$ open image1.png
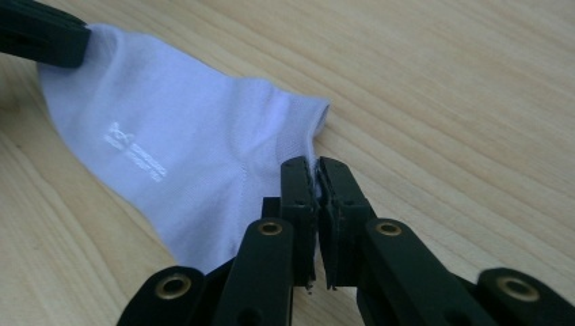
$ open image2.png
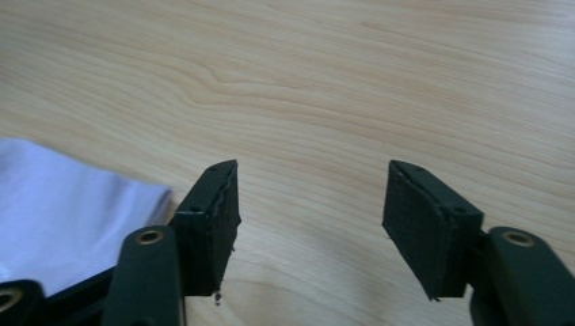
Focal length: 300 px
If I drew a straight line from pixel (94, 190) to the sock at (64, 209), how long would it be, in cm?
1.8
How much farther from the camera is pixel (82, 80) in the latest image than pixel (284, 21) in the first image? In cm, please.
4.9
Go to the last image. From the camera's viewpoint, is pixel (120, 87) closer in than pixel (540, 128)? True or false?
False
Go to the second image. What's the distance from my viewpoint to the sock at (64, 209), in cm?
15.7
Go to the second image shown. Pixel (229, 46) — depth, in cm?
23.9
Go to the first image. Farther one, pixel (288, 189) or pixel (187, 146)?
pixel (187, 146)
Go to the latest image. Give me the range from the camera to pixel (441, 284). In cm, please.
7.3
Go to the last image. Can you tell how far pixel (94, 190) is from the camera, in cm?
16.0
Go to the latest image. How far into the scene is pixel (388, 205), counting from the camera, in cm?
10.3
